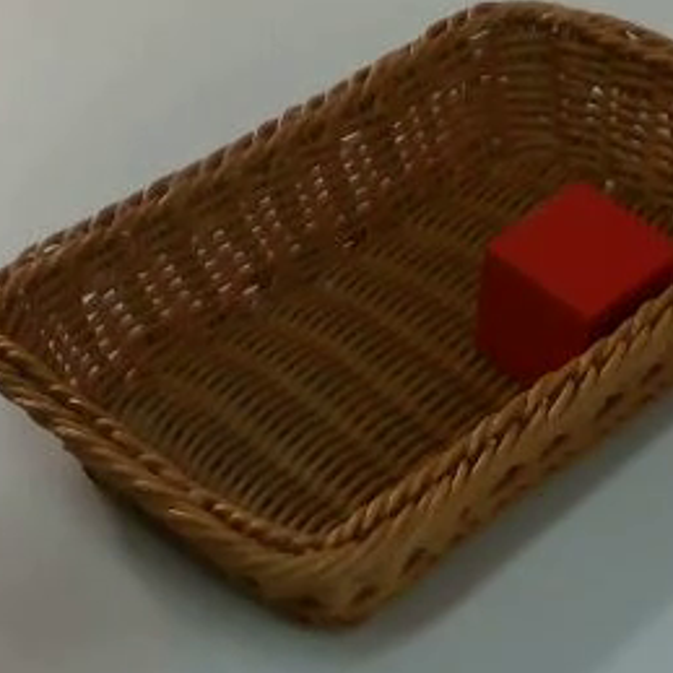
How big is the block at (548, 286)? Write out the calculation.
Physical size ≈ 6.8 cm
Endpoints: (476, 340), (640, 220)
Apparent size = √((640 − 476)² + (340 − 220)²) = 203 px
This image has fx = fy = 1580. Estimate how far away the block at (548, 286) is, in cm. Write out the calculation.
Depth = focal length × physical size / apparent size = 1580 × 6.8 / 203 = 52.9 cm
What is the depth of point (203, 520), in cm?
45.4
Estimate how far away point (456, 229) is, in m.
0.623
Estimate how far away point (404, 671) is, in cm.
48.6
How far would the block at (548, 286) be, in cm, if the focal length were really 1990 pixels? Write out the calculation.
Depth = focal length × physical size / apparent size = 1990 × 6.8 / 203 = 66.7 cm
